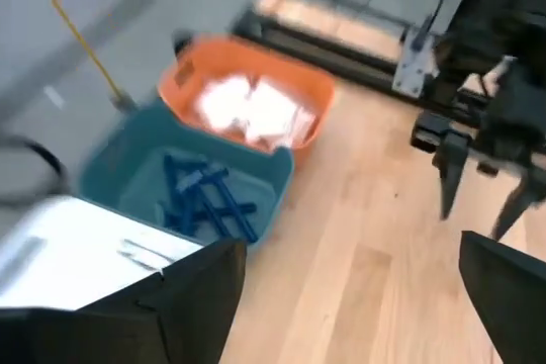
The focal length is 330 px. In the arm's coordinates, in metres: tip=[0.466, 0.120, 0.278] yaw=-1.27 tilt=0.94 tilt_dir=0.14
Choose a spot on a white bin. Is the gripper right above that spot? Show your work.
White bin: at (56, 233)
Where the gripper would land: (275, 346)
Gap right in the picture ~ -0.216 m
Gap up in the picture ~ 0.085 m
Picture right, in the arm's axes = (cos(yaw), sin(yaw)) = (cos(-1.27), sin(-1.27)) = (0.296, -0.955)
Picture up, in the arm's axes = (-sin(yaw), cos(yaw)) = (0.955, 0.296)
Move = gap right * picture right + gap up * picture up = -0.216 * (0.296, -0.955) + 0.085 * (0.955, 0.296) = (0.017, 0.231) m
Goal = tip + move = (0.466, 0.120) + (0.017, 0.231) = (0.483, 0.351) m
Distance to move = sqrt(0.017**2 + 0.231**2) = 0.232 m
Lined up (within 0.02 m)? 0.232 >= 0.02, so no
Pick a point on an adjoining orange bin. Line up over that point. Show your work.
Adjoining orange bin: at (310, 120)
Where the gripper would land: (275, 346)
Gap right in the picture ~ 0.023 m
Gap up in the picture ~ 0.263 m
Picture right, in the arm's axes = (cos(yaw), sin(yaw)) = (cos(-1.27), sin(-1.27)) = (0.296, -0.955)
Picture up, in the arm's axes = (-sin(yaw), cos(yaw)) = (0.955, 0.296)
Move = gap right * picture right + gap up * picture up = 0.023 * (0.296, -0.955) + 0.263 * (0.955, 0.296) = (0.258, 0.056) m
Goal = tip + move = (0.466, 0.120) + (0.258, 0.056) = (0.724, 0.176) m
Distance to move = sqrt(0.258**2 + 0.056**2) = 0.264 m
Lined up before moving (within 0.02 m)? 0.264 >= 0.02, so no
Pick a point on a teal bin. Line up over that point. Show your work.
Teal bin: at (147, 137)
Where the gripper would land: (275, 346)
Gap right in the picture ~ -0.172 m
Gap up in the picture ~ 0.216 m
Picture right, in the arm's axes = (cos(yaw), sin(yaw)) = (cos(-1.27), sin(-1.27)) = (0.296, -0.955)
Picture up, in the arm's axes = (-sin(yaw), cos(yaw)) = (0.955, 0.296)
Move = gap right * picture right + gap up * picture up = -0.172 * (0.296, -0.955) + 0.216 * (0.955, 0.296) = (0.155, 0.228) m
Goal = tip + move = (0.466, 0.120) + (0.155, 0.228) = (0.621, 0.348) m
Distance to move = sqrt(0.155**2 + 0.228**2) = 0.276 m
Lined up before moving (within 0.02 m)? 0.276 >= 0.02, so no
